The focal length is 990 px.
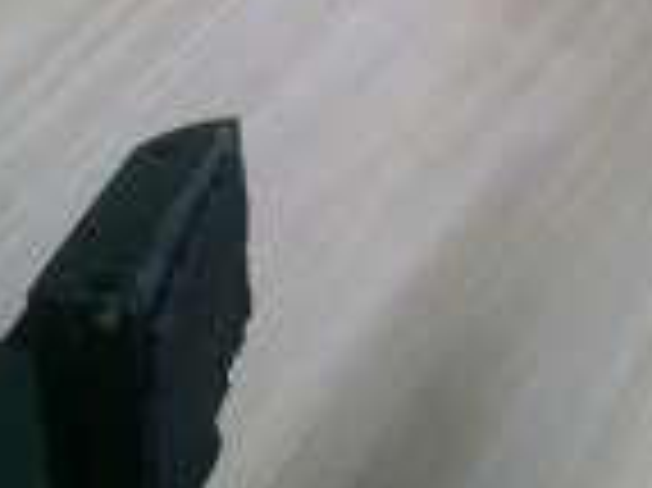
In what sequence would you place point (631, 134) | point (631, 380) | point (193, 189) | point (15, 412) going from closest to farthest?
point (15, 412)
point (193, 189)
point (631, 380)
point (631, 134)

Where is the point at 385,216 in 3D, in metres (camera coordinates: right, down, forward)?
(0.011, -0.005, 0.178)

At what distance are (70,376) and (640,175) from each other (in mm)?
140

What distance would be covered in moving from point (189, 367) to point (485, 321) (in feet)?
0.313

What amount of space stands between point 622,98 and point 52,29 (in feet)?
0.370

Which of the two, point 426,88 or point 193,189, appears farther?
point 426,88

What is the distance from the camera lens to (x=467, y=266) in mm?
175

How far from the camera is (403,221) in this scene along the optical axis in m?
0.178

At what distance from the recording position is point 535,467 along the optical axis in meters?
0.160

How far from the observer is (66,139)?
7.07 inches

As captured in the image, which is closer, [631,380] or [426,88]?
[631,380]

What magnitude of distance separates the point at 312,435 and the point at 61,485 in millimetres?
87

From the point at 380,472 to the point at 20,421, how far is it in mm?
98

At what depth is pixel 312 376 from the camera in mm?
164

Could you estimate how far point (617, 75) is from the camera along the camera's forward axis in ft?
0.649

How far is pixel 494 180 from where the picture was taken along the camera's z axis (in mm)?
184

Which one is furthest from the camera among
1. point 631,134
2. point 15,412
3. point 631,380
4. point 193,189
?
point 631,134

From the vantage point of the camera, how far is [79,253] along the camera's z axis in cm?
7.8

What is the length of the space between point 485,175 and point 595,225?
0.88 inches

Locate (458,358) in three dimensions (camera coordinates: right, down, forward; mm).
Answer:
(22, 19, 167)

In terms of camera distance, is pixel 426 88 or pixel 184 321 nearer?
pixel 184 321

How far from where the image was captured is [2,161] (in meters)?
0.176

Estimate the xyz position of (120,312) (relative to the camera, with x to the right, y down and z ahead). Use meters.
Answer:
(-0.014, 0.005, 0.072)
